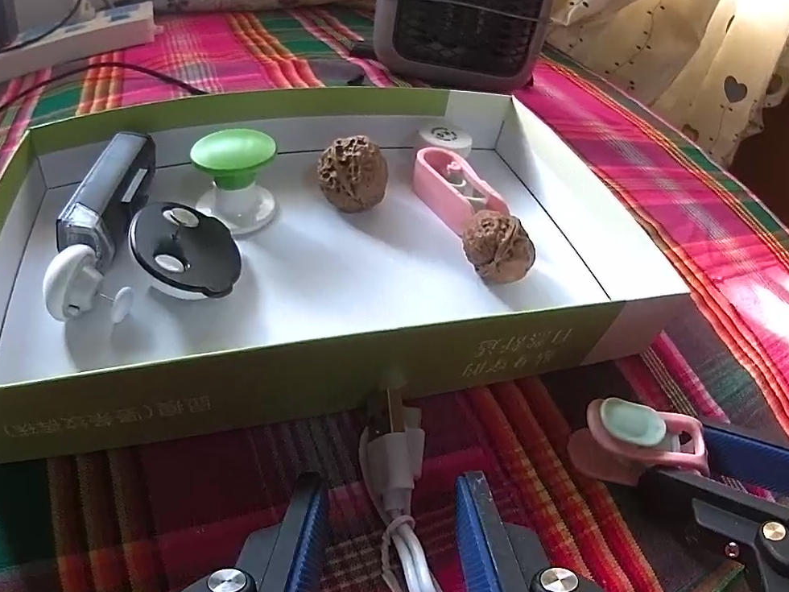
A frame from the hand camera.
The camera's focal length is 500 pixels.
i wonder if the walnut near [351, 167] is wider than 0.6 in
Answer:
Yes.
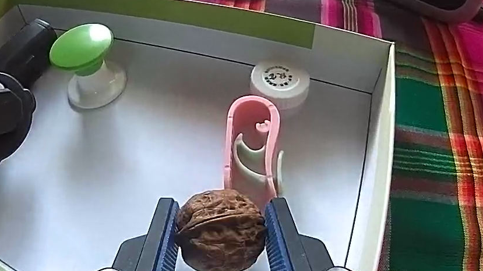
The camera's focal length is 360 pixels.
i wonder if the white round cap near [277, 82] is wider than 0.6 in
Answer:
Yes.
